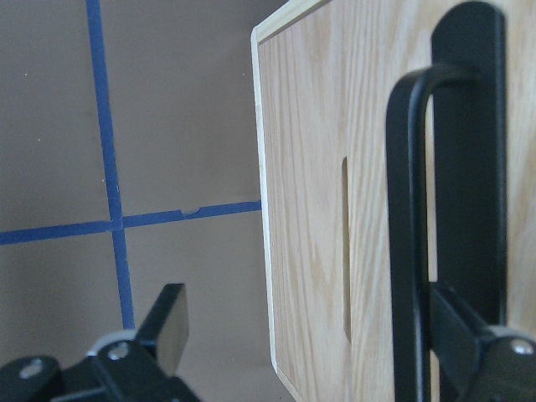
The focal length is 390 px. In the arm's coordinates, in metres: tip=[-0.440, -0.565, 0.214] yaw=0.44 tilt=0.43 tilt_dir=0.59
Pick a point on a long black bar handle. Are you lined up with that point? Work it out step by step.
Long black bar handle: at (410, 209)
Where the gripper would land: (194, 213)
Error right in the image ≈ 0.026 m
Error up in the image ≈ 0.037 m
Image right, in the arm's axes = (cos(yaw), sin(yaw)) = (cos(0.44), sin(0.44)) = (0.905, 0.426)
Image up, in the arm's axes = (-sin(yaw), cos(yaw)) = (-0.426, 0.905)
Move = error right × image right + error up × image up = 0.026 × (0.905, 0.426) + 0.037 × (-0.426, 0.905) = (0.008, 0.045) m
New position = tip + move = (-0.440, -0.565) + (0.008, 0.045) = (-0.432, -0.520) m
Distance to move = √(0.008² + 0.045²) = 0.046 m
Lined up (within 0.02 m)? 0.046 ≥ 0.02, so no
